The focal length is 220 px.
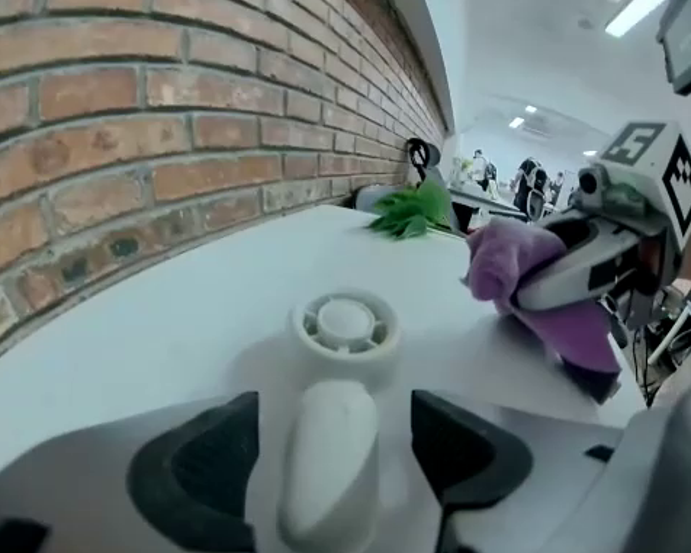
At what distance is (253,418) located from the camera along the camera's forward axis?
0.069 meters

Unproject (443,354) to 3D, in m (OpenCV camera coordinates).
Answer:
(0.078, 0.061, 0.158)

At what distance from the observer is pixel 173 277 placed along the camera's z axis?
204 millimetres

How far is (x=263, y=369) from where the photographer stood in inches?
5.17

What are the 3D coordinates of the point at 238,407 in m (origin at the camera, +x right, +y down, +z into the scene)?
(-0.038, 0.046, 0.064)

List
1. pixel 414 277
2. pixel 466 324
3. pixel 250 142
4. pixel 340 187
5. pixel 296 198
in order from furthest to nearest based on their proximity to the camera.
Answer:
pixel 340 187 > pixel 296 198 > pixel 250 142 > pixel 414 277 > pixel 466 324

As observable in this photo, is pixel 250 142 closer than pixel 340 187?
Yes

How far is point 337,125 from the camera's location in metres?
0.478

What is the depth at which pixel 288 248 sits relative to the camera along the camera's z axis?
29.4 cm

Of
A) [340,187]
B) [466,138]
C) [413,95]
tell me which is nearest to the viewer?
[340,187]

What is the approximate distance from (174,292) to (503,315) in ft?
1.142

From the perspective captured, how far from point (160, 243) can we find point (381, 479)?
32.1 cm

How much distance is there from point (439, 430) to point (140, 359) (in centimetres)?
19.1

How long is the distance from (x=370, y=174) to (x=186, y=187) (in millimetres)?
649

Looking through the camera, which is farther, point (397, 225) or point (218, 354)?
point (397, 225)

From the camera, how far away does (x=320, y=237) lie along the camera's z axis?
342 millimetres

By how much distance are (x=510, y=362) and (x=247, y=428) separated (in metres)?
0.199

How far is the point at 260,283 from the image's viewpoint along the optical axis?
0.216 m

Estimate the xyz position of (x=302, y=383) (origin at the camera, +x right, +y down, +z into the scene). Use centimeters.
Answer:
(-2.7, 6.8, 12.6)

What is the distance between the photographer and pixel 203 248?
10.66 inches

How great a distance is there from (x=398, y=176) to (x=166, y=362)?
118.9cm

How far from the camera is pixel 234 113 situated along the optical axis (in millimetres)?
250

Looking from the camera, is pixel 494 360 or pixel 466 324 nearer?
pixel 494 360
